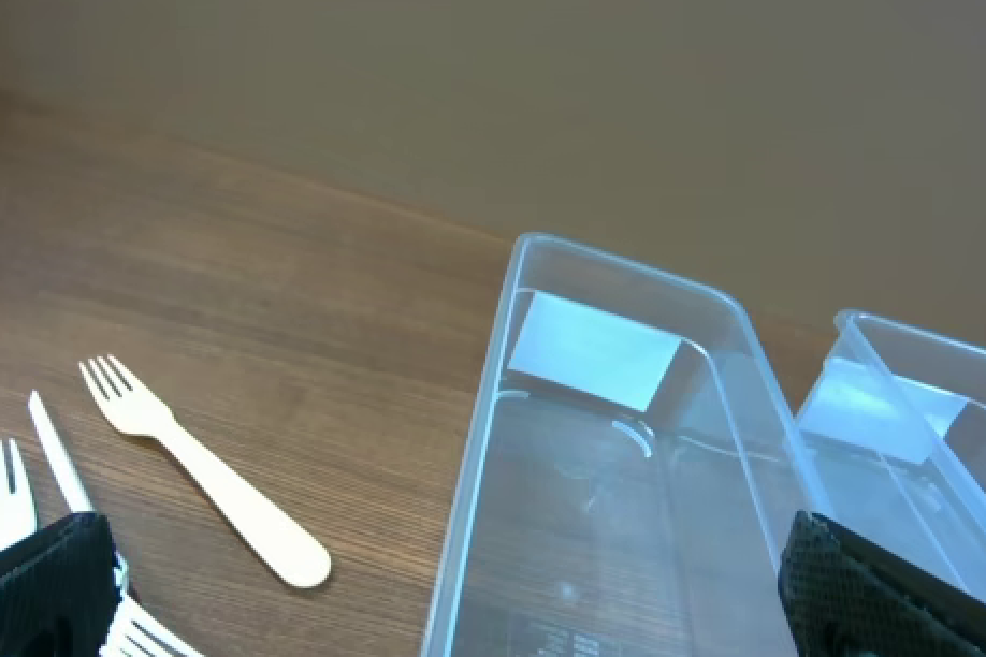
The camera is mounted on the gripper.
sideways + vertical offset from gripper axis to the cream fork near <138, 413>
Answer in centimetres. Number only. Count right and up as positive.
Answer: (-14.9, -12.1)
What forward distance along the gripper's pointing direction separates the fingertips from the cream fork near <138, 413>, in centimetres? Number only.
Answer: 20.1
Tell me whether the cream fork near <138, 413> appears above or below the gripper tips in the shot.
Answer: above
